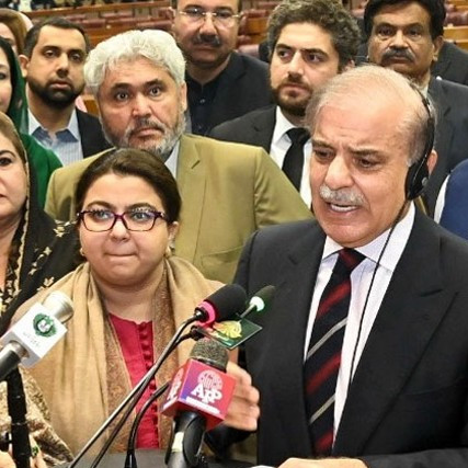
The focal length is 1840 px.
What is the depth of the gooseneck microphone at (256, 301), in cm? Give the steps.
Edge pixels: (241, 317), (274, 286)
Physical size parallel to the image plane ≈ 5.3 cm
Apparent size = √((274 - 241)² + (317 - 286)²) = 45 px
Depth = focal length × physical size / apparent size = 1840 × 5.3 / 45 = 216.7 cm
